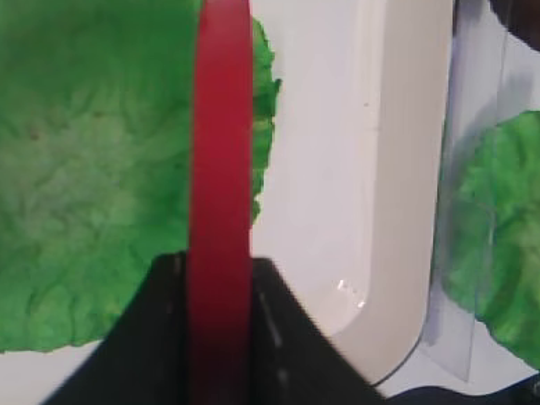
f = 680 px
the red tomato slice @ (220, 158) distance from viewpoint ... 9.2 cm
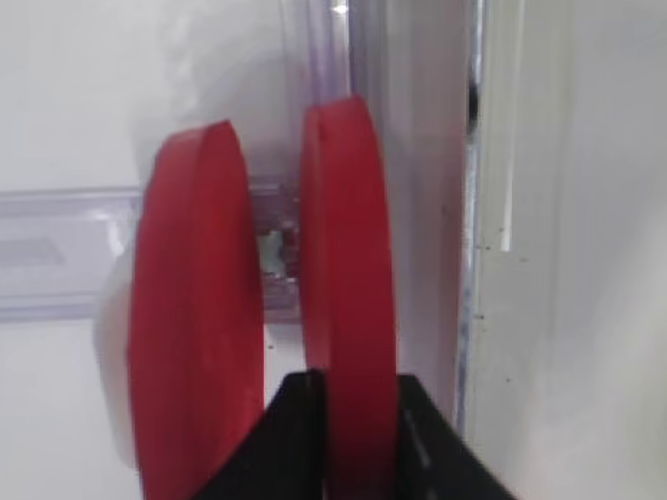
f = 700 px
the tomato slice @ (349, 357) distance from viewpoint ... 9.0 cm
